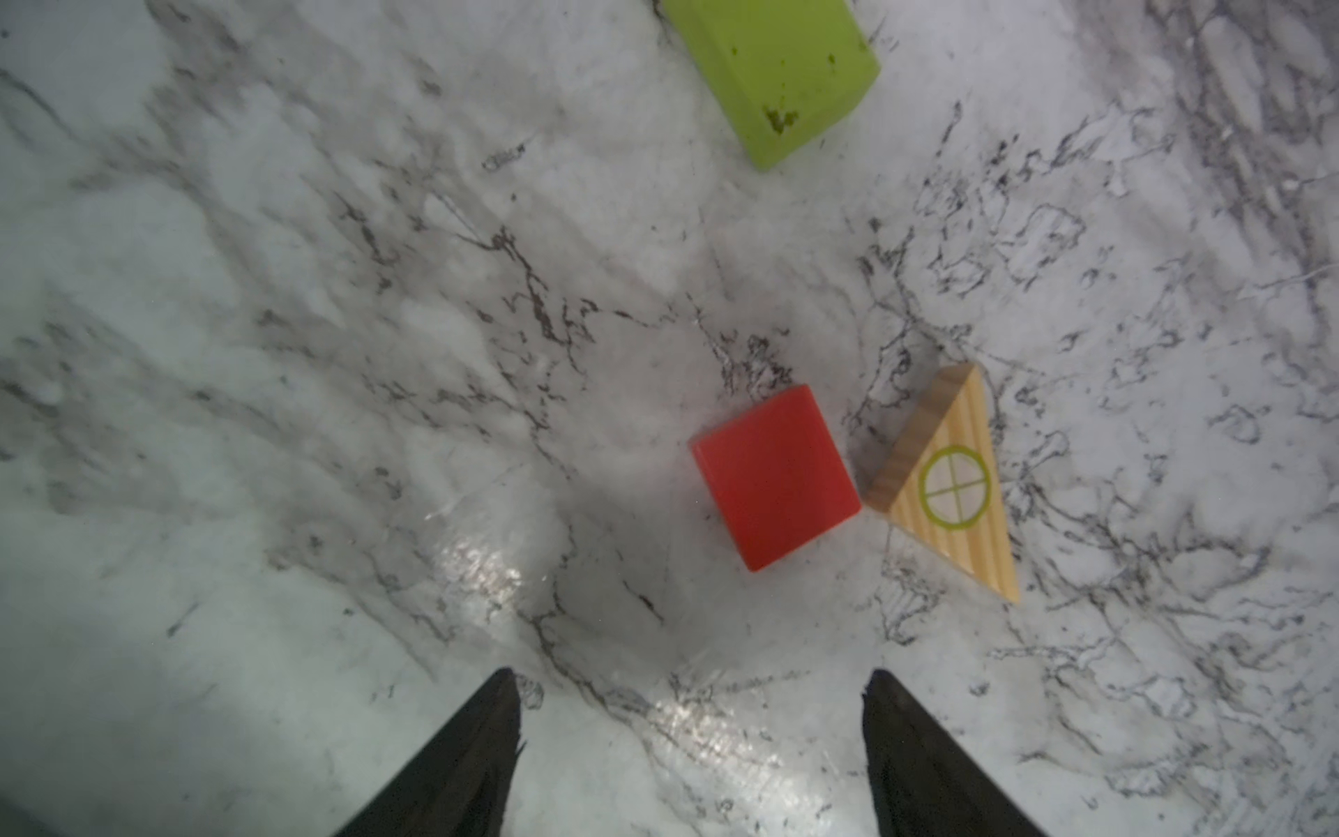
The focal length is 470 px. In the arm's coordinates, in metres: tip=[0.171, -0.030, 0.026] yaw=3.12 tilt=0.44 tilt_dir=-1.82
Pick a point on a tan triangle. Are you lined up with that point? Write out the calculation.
Tan triangle: at (949, 485)
Going straight down, the gripper lands at: (673, 640)
Error right in the image ≈ 0.063 m
Error up in the image ≈ 0.037 m
Image right, in the arm's axes = (cos(yaw), sin(yaw)) = (cos(3.12), sin(3.12)) = (-1.000, 0.022)
Image up, in the arm's axes = (-sin(yaw), cos(yaw)) = (-0.022, -1.000)
Move = error right × image right + error up × image up = 0.063 × (-1.000, 0.022) + 0.037 × (-0.022, -1.000) = (-0.064, -0.036) m
New position = tip + move = (0.171, -0.030) + (-0.064, -0.036) = (0.107, -0.066) m
Length of the move = √((-0.064)² + (-0.036)²) = 0.073 m
Lined up (within 0.02 m)? 0.073 ≥ 0.02, so no
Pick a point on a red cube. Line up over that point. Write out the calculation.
Red cube: at (775, 478)
Going straight down, the gripper lands at: (673, 640)
Error right in the image ≈ 0.021 m
Error up in the image ≈ 0.040 m
Image right, in the arm's axes = (cos(yaw), sin(yaw)) = (cos(3.12), sin(3.12)) = (-1.000, 0.022)
Image up, in the arm's axes = (-sin(yaw), cos(yaw)) = (-0.022, -1.000)
Move = error right × image right + error up × image up = 0.021 × (-1.000, 0.022) + 0.040 × (-0.022, -1.000) = (-0.022, -0.040) m
New position = tip + move = (0.171, -0.030) + (-0.022, -0.040) = (0.149, -0.070) m
Length of the move = √((-0.022)² + (-0.040)²) = 0.046 m
Lined up already (within 0.02 m)? 0.046 ≥ 0.02, so no
